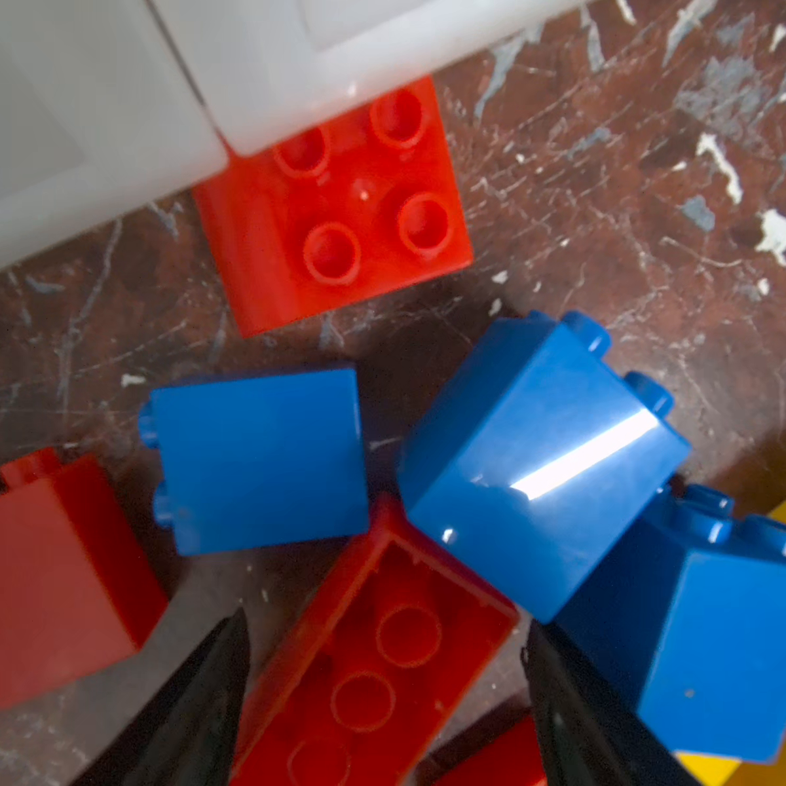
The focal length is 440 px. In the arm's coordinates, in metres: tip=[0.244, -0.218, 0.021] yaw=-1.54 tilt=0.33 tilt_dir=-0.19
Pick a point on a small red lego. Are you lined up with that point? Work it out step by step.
Small red lego: pixel (399, 631)
Going straight down, the gripper lands at: (383, 646)
Error right in the image ≈ 0.002 m
Error up in the image ≈ 0.007 m
Image right, in the arm's axes = (cos(yaw), sin(yaw)) = (cos(-1.54), sin(-1.54)) = (0.031, -1.000)
Image up, in the arm's axes = (-sin(yaw), cos(yaw)) = (1.000, 0.031)
Move = error right × image right + error up × image up = 0.002 × (0.031, -1.000) + 0.007 × (1.000, 0.031) = (0.007, -0.002) m
Target = tip + move = (0.244, -0.218) + (0.007, -0.002) = (0.251, -0.220) m
Distance to move = √(0.007² + (-0.002)²) = 0.007 m
Lined up (within 0.02 m)? 0.007 < 0.02, so yes
